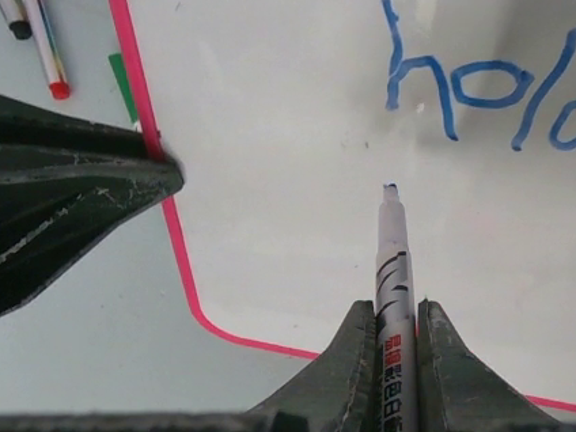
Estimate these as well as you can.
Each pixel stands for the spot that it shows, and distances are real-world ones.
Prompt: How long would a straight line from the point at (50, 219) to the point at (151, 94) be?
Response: The distance is about 5.4 cm.

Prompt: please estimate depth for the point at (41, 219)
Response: Somewhere near 21.4 cm.

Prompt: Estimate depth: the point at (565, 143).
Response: 18.1 cm.

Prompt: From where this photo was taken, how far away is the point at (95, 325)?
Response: The depth is 36.7 cm.

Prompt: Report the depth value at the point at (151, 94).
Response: Roughly 22.1 cm.

